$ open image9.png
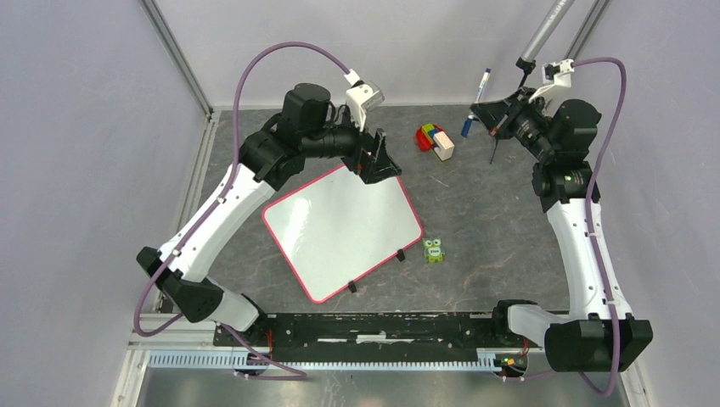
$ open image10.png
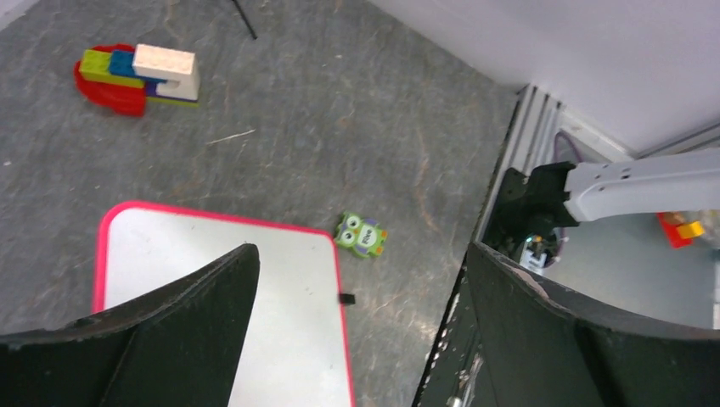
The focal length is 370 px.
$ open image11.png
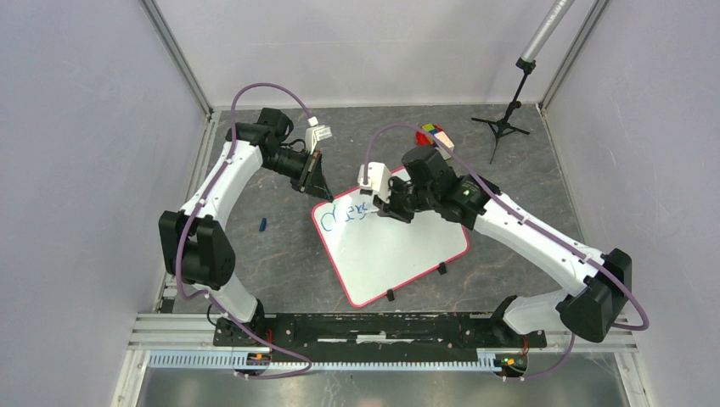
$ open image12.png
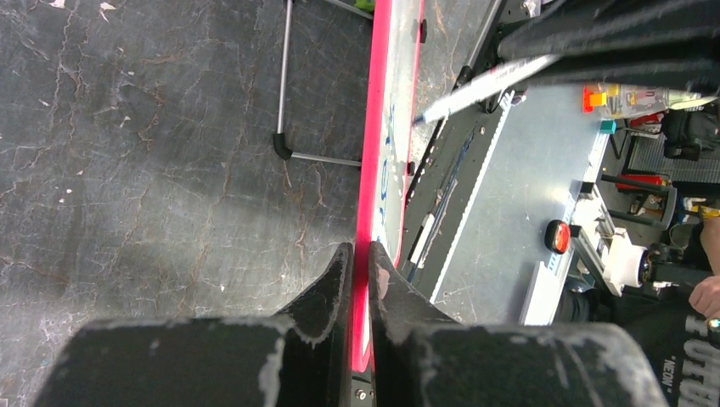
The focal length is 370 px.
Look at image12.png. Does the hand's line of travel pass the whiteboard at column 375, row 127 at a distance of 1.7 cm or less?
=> Nope.
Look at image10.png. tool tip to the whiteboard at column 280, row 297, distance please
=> 26.1 cm.
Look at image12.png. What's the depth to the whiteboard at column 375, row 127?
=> 14.0 cm.
